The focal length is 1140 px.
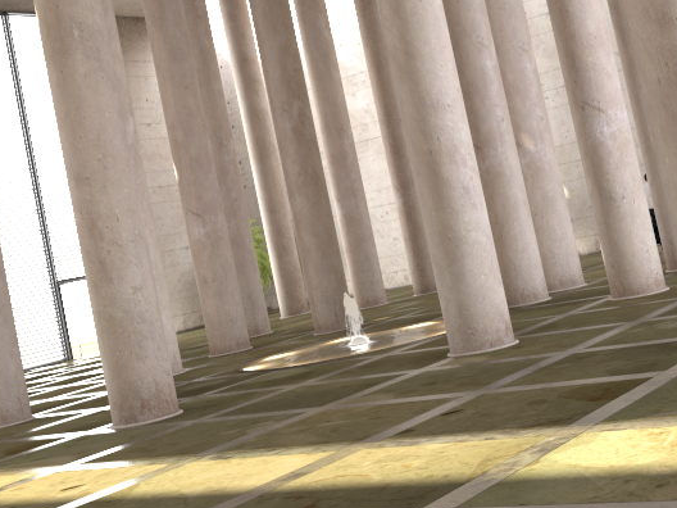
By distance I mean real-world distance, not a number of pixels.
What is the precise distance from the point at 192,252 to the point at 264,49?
13.9ft

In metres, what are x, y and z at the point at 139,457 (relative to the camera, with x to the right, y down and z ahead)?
(-1.87, 1.90, 10.93)

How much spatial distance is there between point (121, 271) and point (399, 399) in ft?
13.7

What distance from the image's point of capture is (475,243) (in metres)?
13.6

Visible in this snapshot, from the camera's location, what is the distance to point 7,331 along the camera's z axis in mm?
17055

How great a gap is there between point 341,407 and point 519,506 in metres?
5.36

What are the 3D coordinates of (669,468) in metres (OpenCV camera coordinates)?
(1.80, 1.16, 6.24)

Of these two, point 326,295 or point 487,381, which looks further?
point 326,295

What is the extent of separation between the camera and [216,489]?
27.8 ft

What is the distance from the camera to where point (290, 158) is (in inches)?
876

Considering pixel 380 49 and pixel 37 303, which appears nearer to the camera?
pixel 380 49

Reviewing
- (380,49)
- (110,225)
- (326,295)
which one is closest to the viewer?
(110,225)

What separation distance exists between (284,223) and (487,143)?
1341 cm

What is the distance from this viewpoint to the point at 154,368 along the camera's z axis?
13.7 meters

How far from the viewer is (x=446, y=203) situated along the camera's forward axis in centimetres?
1359

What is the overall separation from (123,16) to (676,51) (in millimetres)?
29275

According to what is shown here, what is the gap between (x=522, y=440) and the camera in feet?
25.8

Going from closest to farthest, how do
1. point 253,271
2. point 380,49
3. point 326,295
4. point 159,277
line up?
point 159,277 → point 326,295 → point 253,271 → point 380,49

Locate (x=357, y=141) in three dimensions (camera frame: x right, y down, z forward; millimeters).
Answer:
(589, -3561, 35913)

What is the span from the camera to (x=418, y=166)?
13.8 metres

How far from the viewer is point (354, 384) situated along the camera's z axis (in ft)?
43.0

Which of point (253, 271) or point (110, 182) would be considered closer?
point (110, 182)

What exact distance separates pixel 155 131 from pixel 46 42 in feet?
78.6
